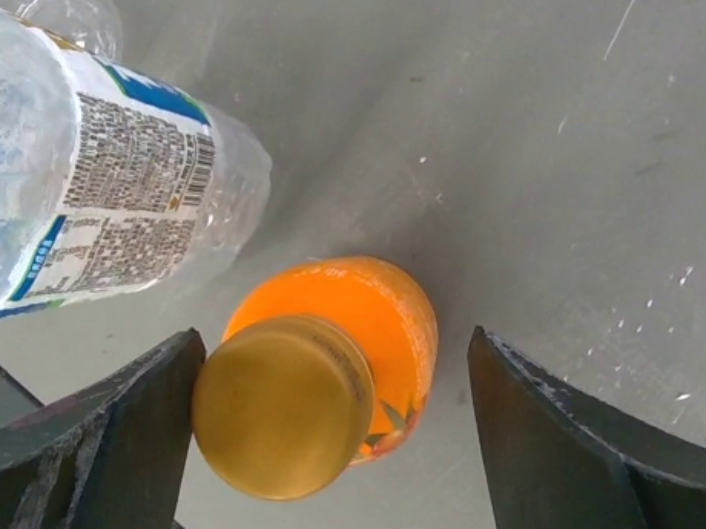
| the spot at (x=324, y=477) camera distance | 13 cm |
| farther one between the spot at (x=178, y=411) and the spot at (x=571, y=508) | the spot at (x=178, y=411) |
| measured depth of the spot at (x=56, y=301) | 14 cm |
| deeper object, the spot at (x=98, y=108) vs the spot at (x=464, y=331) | the spot at (x=464, y=331) |
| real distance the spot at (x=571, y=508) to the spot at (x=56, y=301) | 12 cm |
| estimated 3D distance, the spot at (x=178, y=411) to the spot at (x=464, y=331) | 14 cm |
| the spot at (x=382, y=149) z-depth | 24 cm |
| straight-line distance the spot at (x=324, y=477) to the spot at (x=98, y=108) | 9 cm |
